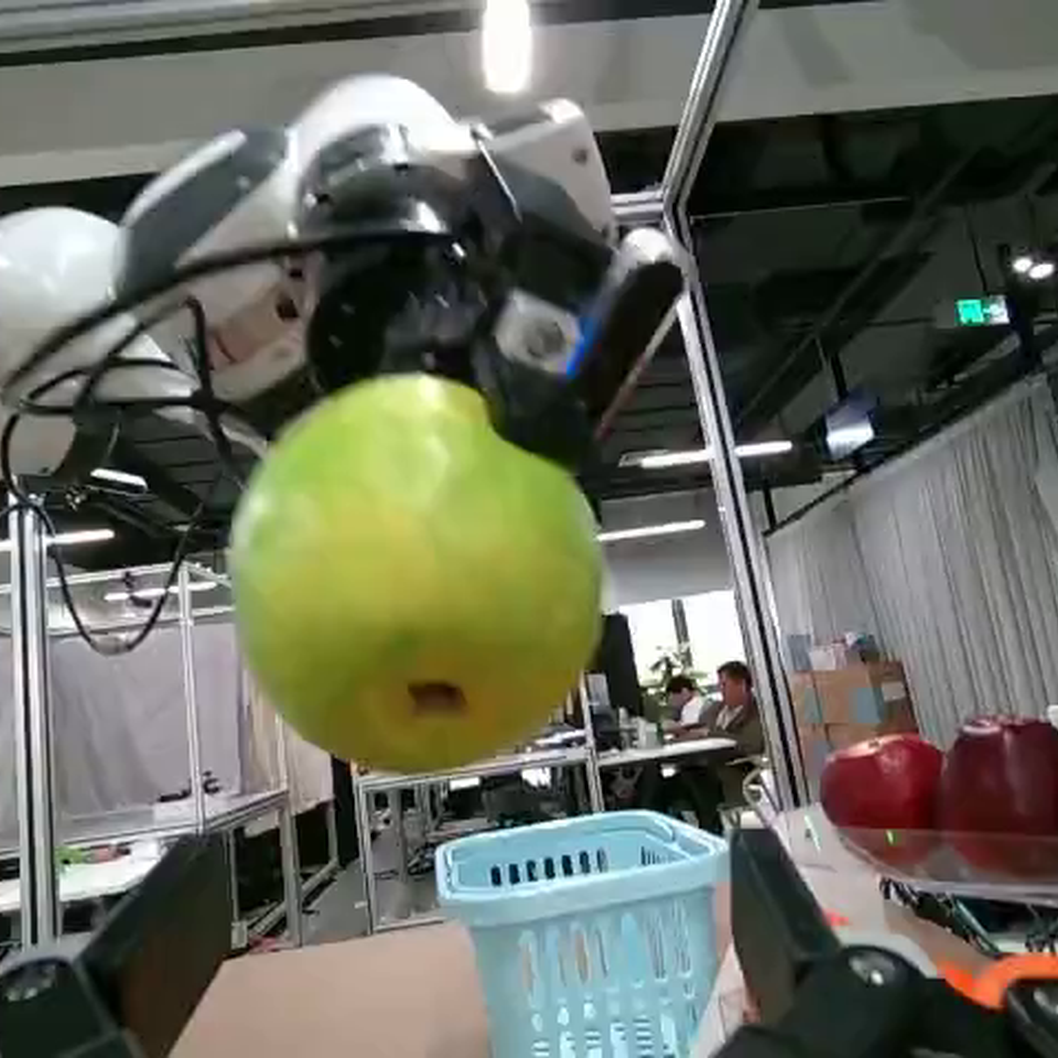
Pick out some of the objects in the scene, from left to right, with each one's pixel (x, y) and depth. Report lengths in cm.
- blue plastic basket: [594, 935]; 60.1 cm
- red apple: [882, 792]; 50.0 cm

